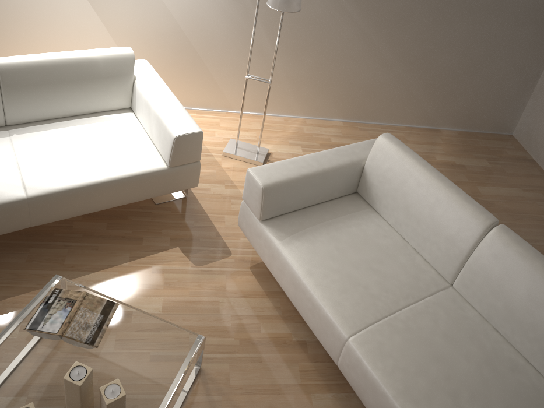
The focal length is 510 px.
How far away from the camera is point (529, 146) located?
13.8 ft

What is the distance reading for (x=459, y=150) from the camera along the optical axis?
407cm

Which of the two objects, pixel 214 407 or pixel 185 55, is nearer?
pixel 214 407

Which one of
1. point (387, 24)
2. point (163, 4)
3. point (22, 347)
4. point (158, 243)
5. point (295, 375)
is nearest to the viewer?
point (22, 347)

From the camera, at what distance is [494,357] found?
2143 millimetres

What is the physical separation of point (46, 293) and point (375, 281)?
54.8 inches

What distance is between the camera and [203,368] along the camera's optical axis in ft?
7.72

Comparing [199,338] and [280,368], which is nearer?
[199,338]

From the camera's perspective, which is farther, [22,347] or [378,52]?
[378,52]

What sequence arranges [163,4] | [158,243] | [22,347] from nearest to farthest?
[22,347]
[158,243]
[163,4]

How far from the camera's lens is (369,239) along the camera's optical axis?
8.28ft

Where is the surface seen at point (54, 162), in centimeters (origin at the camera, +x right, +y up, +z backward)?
(-110, 21, -257)

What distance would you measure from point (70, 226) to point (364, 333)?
5.42 feet

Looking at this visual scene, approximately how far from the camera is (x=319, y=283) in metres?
2.29

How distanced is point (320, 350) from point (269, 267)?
0.44m

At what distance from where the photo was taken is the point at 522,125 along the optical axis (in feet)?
14.0

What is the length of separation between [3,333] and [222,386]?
895 mm

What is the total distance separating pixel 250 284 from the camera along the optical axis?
2732 millimetres

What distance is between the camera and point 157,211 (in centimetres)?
301

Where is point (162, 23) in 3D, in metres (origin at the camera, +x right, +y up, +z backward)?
(-0.76, 1.25, -3.41)

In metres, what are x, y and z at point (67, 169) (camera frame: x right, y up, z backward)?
(-1.02, 0.17, -2.56)

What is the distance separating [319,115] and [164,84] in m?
1.49

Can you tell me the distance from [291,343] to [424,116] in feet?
8.04
